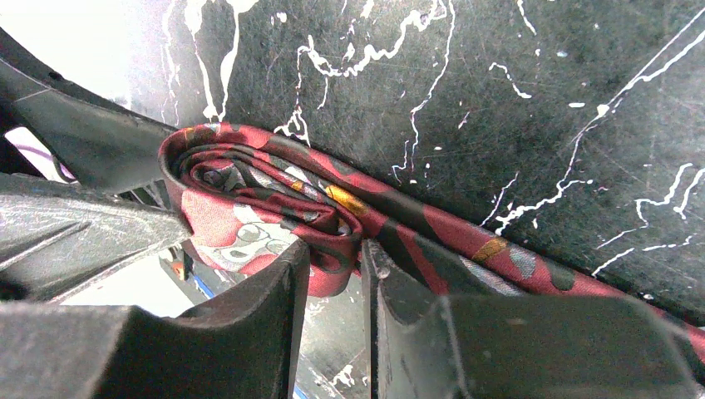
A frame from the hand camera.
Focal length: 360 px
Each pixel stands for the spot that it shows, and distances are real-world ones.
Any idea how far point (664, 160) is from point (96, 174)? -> 9.3 inches.
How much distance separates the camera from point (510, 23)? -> 3.4 inches.
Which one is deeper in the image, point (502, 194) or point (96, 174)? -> Point (96, 174).
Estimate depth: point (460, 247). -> 4.6 inches.
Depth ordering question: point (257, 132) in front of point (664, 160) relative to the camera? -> No.
